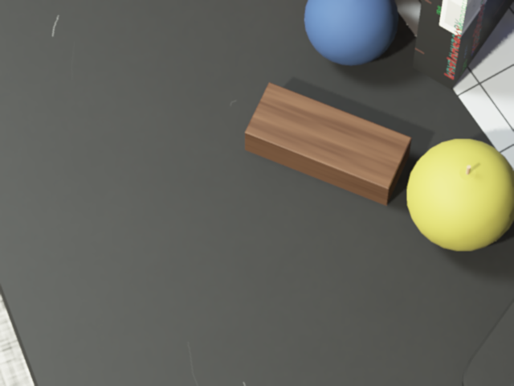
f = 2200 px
[INFO] the block located at <328, 143> depth (from camera): 152 cm
[INFO] the block located at <328, 143> → the spot at <342, 295> length: 11 cm
[INFO] lens-to-spot at <331, 9> distance: 153 cm
